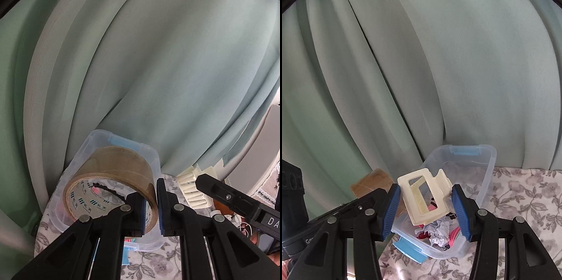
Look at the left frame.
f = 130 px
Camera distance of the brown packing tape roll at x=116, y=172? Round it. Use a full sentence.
The brown packing tape roll at x=116, y=172 appears at a camera distance of 10 centimeters.
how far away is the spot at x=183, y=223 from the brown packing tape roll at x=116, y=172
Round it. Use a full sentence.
The estimated distance from the spot at x=183, y=223 to the brown packing tape roll at x=116, y=172 is 6 centimeters.
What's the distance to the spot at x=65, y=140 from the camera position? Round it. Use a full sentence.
Seen from the camera, the spot at x=65, y=140 lies at a depth of 34 centimeters.
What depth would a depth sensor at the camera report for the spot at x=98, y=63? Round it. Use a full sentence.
The depth of the spot at x=98, y=63 is 26 centimeters.
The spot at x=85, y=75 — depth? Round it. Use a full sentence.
The depth at the spot at x=85, y=75 is 27 centimeters.
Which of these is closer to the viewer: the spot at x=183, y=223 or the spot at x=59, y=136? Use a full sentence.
In this photo, of the spot at x=183, y=223 and the spot at x=59, y=136, the one closer to the camera is the spot at x=183, y=223.
